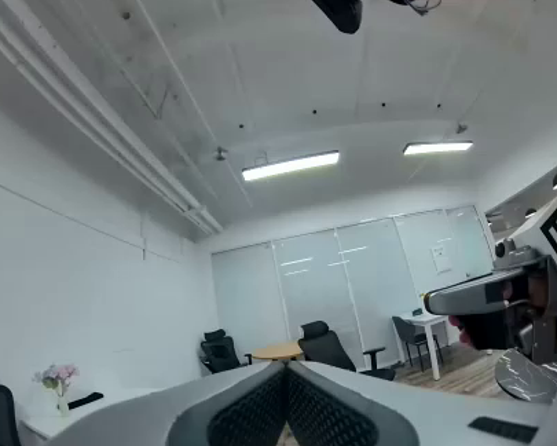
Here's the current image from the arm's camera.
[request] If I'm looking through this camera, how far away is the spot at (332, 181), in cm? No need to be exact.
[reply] 384 centimeters
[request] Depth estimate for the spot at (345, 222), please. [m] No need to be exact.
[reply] 3.49 meters
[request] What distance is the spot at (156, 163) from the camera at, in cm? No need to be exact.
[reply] 185 centimeters
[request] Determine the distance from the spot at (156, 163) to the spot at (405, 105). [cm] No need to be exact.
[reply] 344 centimeters
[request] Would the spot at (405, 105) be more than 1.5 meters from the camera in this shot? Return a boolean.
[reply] true
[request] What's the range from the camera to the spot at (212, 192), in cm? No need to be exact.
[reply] 332 centimeters
